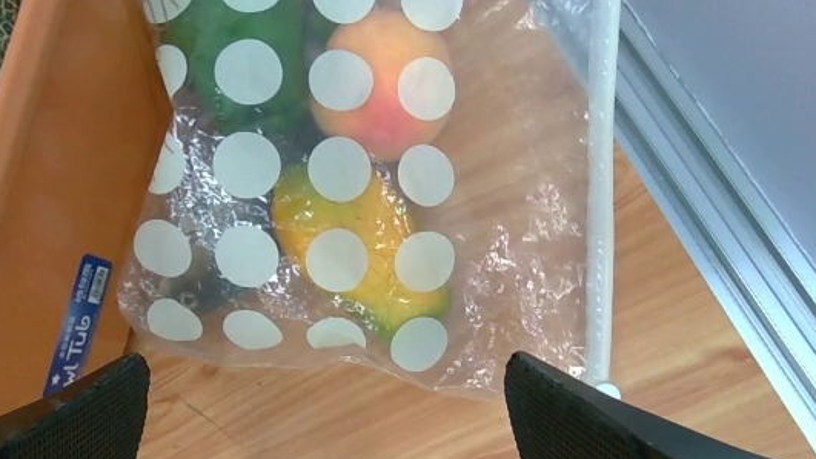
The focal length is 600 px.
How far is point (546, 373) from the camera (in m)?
0.127
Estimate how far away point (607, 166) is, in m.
0.304
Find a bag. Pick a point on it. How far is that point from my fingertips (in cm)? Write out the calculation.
Where the fingertips would meet: at (327, 372), depth ≈ 14.9 cm
Bag: at (380, 192), depth ≈ 27.4 cm
Forward = object depth - fingertip depth = 27.4 - 14.9 = 12.5 cm
Right of the fingertips ≈ 2.4 cm
Down from the fingertips ≈ -6.5 cm
Distance = √(forward² + right² + down²) = √(12.5² + 2.4² + (-6.5)²) = 14.3 cm
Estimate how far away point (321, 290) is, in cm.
27.4
